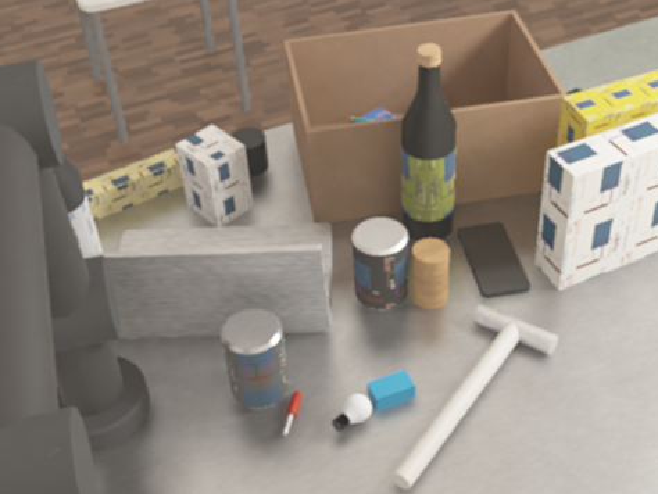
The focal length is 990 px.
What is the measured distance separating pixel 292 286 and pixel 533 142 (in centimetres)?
46.4

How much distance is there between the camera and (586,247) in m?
1.33

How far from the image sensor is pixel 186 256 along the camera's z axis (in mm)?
1176

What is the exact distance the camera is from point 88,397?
3.893 feet

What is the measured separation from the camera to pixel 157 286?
4.048ft

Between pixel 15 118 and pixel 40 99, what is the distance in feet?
0.09

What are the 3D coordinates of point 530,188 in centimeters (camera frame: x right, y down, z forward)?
(31.0, -9.1, 152.3)

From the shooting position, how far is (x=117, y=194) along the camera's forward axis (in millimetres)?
1535

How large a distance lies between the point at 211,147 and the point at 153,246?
0.17 m

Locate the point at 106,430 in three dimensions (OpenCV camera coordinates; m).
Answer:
(-0.267, 0.221, 1.194)

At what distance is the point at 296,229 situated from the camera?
1.48m

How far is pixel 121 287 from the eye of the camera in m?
1.24

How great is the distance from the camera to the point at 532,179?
151.2cm

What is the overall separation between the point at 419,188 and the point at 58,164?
0.62 metres

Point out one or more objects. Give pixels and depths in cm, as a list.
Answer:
- bottle (428, 154): 135.3 cm
- phone (493, 260): 141.0 cm
- cylinder (253, 149): 156.6 cm
- box (215, 175): 145.2 cm
